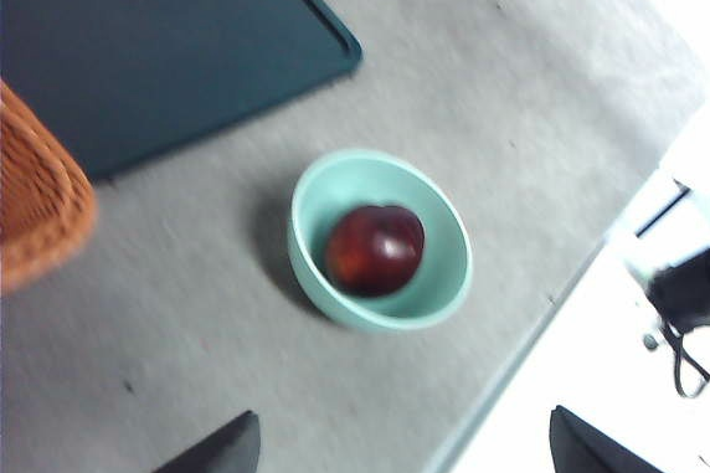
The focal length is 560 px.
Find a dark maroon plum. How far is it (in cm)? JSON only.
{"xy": [374, 250], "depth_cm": 33.6}
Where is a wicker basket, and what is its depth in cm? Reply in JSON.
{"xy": [37, 201], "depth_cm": 25.5}
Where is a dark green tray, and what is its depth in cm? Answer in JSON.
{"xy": [150, 65], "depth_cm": 36.9}
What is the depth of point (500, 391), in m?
0.41
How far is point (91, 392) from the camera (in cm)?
27.9
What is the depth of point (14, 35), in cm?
33.1
